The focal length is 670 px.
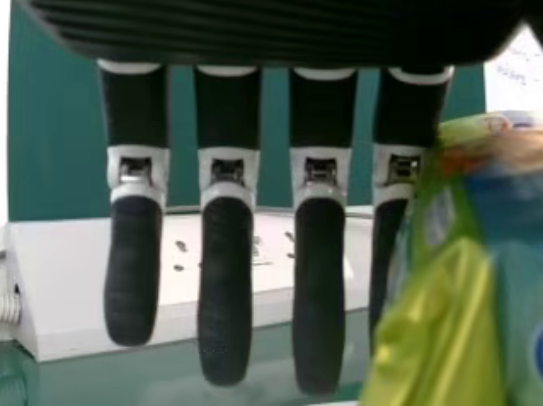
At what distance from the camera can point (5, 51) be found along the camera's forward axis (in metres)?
0.49

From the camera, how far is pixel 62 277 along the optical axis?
0.45 meters

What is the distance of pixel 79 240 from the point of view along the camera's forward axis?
484mm

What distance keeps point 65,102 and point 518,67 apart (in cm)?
67.5

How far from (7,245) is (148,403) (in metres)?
0.20

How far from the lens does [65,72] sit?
52.0 cm

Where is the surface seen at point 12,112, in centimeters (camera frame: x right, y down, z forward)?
(-19.9, -6.9, 49.2)

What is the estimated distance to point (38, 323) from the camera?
1.358 ft

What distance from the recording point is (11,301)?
440mm

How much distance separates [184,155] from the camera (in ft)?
1.91

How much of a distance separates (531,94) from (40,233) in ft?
2.46

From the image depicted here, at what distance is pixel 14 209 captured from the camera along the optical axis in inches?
19.25

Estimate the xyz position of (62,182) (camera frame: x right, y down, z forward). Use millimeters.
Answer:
(-164, -16, 511)

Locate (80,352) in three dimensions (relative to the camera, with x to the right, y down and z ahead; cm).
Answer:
(-12.6, 9.9, 42.5)

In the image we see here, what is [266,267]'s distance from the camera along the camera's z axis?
55.6 centimetres
